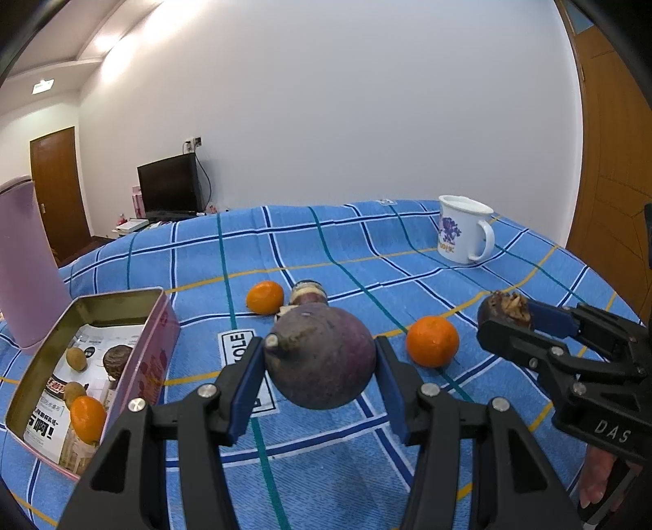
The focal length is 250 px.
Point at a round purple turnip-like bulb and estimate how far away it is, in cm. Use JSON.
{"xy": [320, 352], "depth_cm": 9.1}
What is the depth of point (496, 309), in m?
0.113
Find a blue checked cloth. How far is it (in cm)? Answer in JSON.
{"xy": [336, 468], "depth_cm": 12.1}
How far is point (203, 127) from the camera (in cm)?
138.4
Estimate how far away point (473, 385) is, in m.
0.165
